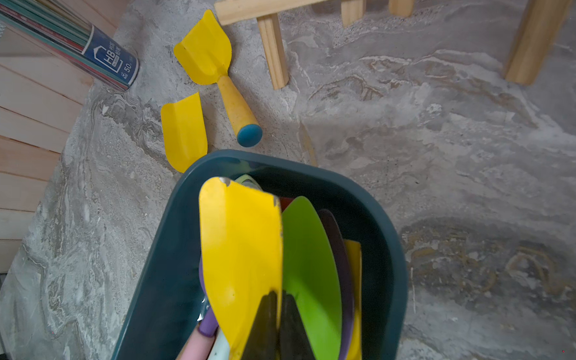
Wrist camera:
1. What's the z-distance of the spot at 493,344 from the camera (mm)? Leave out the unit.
130
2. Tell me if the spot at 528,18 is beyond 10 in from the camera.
No.
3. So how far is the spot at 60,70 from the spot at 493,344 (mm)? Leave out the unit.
761
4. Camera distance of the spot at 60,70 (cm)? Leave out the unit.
45.4
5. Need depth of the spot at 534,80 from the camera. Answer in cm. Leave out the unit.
14.7
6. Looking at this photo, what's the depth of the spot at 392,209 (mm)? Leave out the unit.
165
